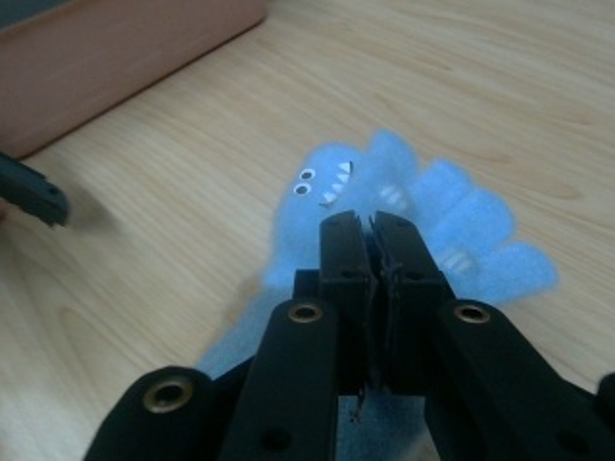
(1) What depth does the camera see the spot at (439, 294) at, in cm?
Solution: 7.6 centimetres.
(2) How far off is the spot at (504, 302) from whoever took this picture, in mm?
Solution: 185 millimetres from the camera.
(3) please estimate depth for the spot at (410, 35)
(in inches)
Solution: I'd estimate 12.8 inches.
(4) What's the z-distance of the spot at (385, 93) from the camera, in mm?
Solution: Close to 283 millimetres.
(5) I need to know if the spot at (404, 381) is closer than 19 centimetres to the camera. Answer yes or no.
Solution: Yes.
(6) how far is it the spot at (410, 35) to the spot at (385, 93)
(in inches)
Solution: Roughly 3.1 inches in a straight line.
